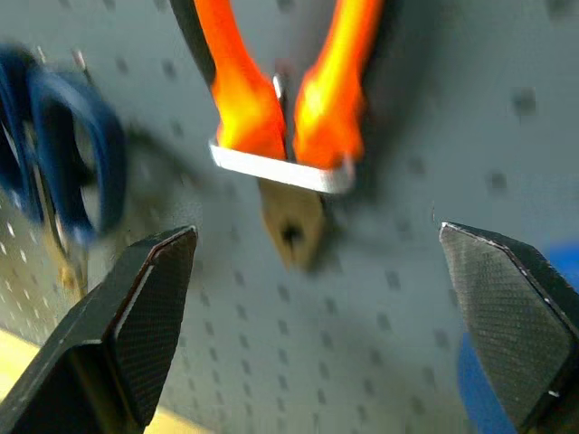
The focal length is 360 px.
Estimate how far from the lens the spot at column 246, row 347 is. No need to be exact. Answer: 22 cm
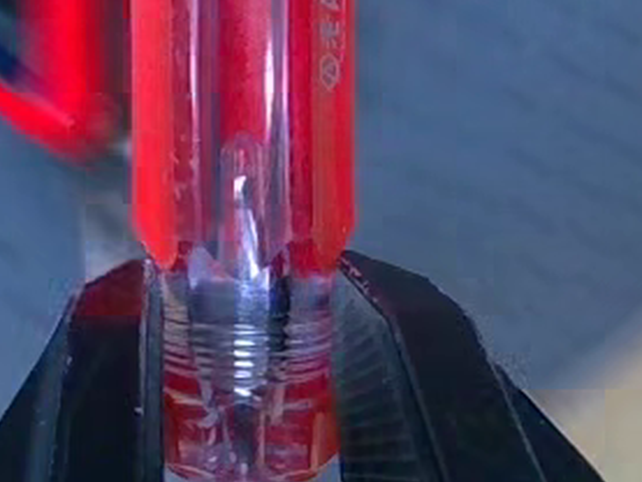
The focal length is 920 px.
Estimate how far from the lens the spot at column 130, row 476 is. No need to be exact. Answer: 7 cm
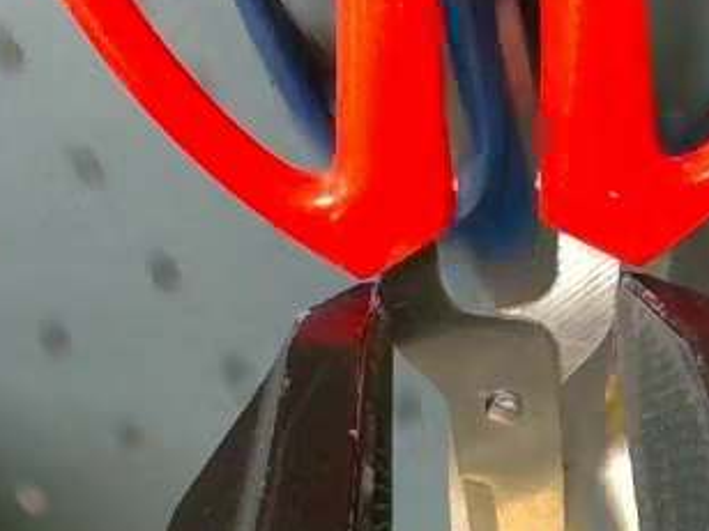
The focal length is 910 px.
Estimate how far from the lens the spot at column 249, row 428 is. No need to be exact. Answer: 8 cm
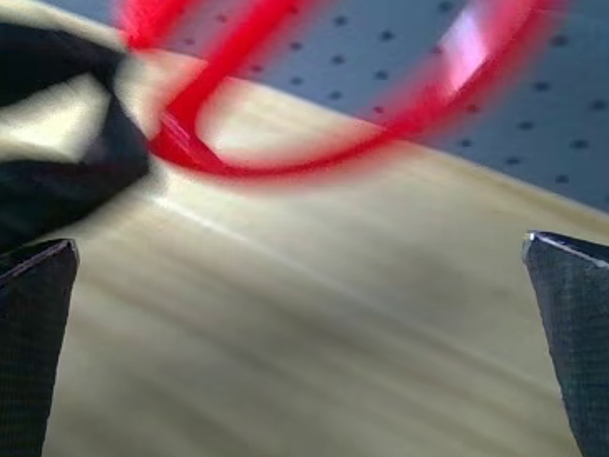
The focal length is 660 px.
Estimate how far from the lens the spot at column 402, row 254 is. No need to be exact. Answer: 30 cm
